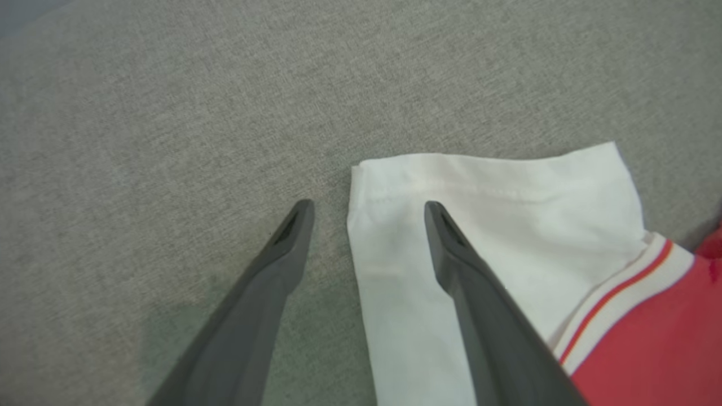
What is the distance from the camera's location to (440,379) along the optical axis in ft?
0.37

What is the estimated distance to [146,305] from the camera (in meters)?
0.10

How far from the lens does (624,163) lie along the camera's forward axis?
13.2cm

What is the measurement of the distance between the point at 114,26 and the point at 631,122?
0.834 feet

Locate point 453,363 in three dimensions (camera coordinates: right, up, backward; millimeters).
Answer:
(39, -72, -114)

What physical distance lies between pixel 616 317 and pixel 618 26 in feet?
0.49

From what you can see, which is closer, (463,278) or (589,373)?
(463,278)

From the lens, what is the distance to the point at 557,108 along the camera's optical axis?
13.1 cm

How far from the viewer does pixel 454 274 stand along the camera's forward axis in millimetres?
77

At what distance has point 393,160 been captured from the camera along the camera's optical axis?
118 millimetres

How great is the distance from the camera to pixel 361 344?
0.11 metres

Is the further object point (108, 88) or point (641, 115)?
point (641, 115)

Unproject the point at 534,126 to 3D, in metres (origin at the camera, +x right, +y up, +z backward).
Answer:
(0.082, 0.032, -0.128)

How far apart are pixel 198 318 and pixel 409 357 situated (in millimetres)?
86

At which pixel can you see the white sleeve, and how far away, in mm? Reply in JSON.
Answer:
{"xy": [507, 225], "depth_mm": 120}

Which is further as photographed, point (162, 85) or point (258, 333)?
point (162, 85)

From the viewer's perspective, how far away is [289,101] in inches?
4.68
